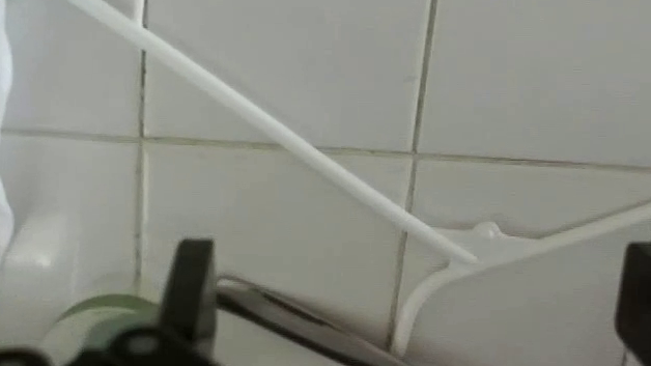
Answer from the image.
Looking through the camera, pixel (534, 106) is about 31.6 centimeters away.
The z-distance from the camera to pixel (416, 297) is 33.3 centimeters.
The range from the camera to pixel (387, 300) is 33.7 centimeters.
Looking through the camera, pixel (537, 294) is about 34.4 centimeters away.
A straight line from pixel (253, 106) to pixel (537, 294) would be 15.2 centimeters long.
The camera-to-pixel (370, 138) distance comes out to 31.2 centimeters.
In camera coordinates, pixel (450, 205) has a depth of 32.6 centimeters.
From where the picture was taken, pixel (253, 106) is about 30.1 centimeters away.
